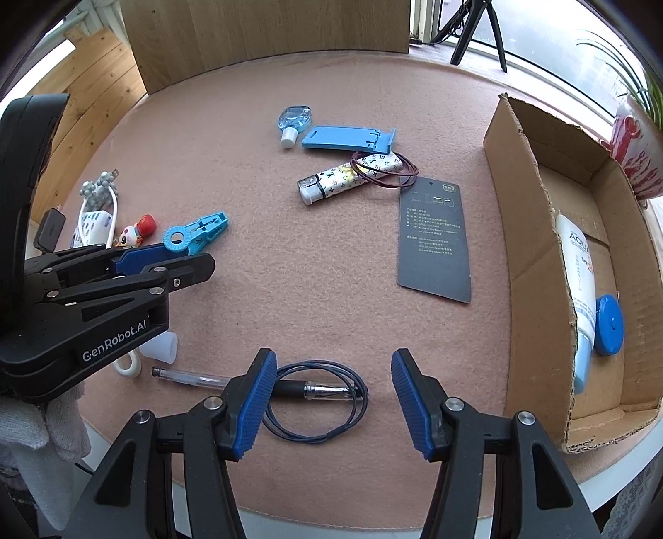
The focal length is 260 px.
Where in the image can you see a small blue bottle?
(293, 120)

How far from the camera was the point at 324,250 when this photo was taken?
166 millimetres

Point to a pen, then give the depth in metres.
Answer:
[288, 389], 0.132 metres

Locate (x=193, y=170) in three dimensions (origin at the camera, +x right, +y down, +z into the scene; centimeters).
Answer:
(-13.8, -11.7, 20.8)

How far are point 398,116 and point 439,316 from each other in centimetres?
19.9

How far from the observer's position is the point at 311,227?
17.3cm

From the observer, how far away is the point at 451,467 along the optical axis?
0.158ft

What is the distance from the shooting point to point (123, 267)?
120mm

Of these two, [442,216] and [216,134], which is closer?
[442,216]

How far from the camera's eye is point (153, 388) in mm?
144

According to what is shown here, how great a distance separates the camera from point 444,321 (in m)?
0.14

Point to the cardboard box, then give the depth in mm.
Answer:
(526,265), 123 mm

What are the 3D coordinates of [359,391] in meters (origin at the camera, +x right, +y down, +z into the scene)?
(0.015, 0.057, 0.133)

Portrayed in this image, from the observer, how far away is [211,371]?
0.481 feet

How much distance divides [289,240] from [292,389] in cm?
9.7

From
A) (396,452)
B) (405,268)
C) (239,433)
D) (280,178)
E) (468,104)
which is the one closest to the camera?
(239,433)

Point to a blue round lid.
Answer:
[609, 319]

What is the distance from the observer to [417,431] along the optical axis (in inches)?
2.81

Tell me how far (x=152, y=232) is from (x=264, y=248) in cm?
11.9

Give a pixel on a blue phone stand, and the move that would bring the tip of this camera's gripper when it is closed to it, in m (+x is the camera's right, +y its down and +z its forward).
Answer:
(346,138), offset (0.011, -0.161, 0.059)

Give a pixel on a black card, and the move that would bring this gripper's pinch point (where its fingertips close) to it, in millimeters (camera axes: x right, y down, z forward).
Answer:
(435, 236), offset (69, -71, 33)

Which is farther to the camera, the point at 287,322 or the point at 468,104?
the point at 468,104

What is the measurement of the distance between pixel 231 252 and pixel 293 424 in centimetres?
12.3
